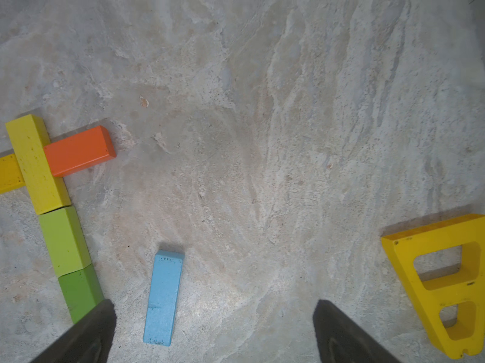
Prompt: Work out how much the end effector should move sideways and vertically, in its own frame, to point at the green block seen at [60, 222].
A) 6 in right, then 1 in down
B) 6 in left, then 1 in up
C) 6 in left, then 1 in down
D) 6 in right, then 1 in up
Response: C

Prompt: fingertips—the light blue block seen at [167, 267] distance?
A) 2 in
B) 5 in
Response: B

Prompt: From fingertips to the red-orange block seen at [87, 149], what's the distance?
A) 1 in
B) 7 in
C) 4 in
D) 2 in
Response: B

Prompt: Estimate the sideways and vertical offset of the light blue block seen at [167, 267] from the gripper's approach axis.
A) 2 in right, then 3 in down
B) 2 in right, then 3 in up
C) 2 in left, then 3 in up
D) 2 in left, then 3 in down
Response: D

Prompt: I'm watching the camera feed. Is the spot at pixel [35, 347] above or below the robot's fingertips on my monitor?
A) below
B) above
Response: A

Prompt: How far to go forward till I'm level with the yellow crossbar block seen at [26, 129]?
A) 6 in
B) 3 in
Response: A

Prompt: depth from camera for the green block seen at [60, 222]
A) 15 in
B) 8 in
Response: B

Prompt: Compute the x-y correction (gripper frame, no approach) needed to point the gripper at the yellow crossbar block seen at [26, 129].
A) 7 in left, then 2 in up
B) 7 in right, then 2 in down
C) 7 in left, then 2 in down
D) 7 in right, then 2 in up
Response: A

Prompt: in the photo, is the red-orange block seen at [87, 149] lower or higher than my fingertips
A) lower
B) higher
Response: B

